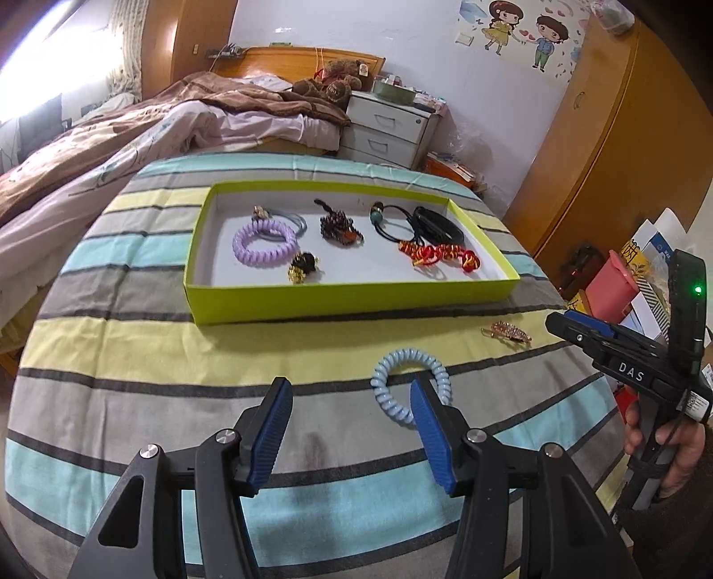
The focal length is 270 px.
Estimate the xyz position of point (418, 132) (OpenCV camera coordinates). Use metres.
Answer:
(0.296, -0.821, 1.032)

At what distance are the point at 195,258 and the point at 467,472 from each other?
0.195 m

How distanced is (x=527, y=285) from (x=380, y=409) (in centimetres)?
25.6

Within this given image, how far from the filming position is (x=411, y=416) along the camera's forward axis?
15.2 centimetres

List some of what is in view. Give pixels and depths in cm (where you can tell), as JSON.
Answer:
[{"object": "black band", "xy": [439, 223]}, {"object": "lime-green box", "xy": [357, 303], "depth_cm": 18.5}, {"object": "gold hair clip", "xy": [508, 332], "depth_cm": 22.3}, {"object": "purple coil tie", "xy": [265, 243]}, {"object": "bed", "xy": [134, 134]}, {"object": "light blue coil hair tie", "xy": [403, 355]}]

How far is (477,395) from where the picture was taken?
17.7 cm

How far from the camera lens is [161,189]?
255 millimetres

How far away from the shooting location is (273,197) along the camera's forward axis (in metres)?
0.255

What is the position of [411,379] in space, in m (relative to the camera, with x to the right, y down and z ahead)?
(0.038, 0.045, 0.174)

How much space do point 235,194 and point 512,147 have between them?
168.7 centimetres

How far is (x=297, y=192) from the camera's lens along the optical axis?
261 millimetres

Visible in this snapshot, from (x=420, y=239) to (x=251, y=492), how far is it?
0.905 ft

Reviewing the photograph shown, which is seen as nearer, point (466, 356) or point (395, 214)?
point (466, 356)

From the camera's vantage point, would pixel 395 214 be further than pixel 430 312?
Yes

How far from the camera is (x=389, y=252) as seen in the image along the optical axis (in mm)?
256

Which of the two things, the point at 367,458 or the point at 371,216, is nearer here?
the point at 367,458

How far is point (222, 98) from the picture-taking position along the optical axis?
74.4 cm

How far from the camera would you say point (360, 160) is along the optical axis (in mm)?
1238
